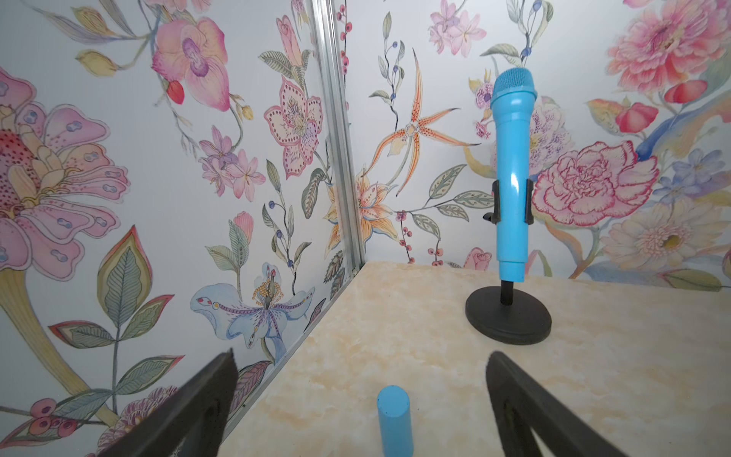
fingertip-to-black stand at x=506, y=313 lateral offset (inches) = right 8
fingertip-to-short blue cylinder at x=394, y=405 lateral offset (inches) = right 1
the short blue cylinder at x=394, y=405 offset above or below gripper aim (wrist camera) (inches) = down 6
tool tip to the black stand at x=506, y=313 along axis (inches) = 8
